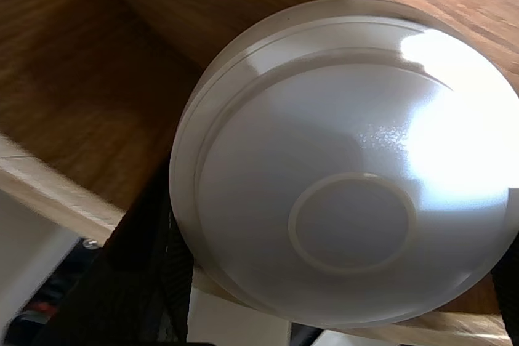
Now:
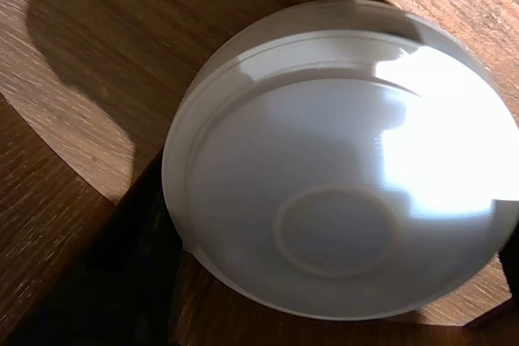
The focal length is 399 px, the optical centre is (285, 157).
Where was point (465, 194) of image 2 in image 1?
moved
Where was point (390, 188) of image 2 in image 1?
moved
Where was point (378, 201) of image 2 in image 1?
moved
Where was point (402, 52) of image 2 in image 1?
moved
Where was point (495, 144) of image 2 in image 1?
moved
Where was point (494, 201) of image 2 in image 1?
on the gripper
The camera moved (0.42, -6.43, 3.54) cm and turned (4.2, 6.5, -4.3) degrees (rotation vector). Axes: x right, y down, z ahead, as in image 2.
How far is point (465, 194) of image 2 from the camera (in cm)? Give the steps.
Match in image 1: it moved, so can't triangulate
Depth by eye ≈ 7.6 cm
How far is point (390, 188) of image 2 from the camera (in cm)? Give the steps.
Match in image 1: it moved, so can't triangulate
Depth by eye ≈ 7.3 cm
